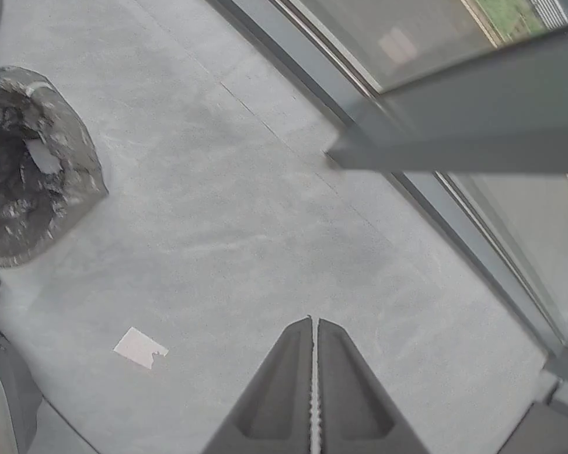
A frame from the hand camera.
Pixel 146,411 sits 63.8 centimetres from the camera.
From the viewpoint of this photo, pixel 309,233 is 66.7 centimetres away.
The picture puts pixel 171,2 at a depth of 48.7 centimetres.
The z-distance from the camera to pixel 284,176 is 62.7 centimetres.
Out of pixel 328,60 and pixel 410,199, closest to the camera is pixel 328,60.
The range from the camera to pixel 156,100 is 53.0 centimetres.
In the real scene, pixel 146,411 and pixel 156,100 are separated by 67.8 centimetres, point to point.
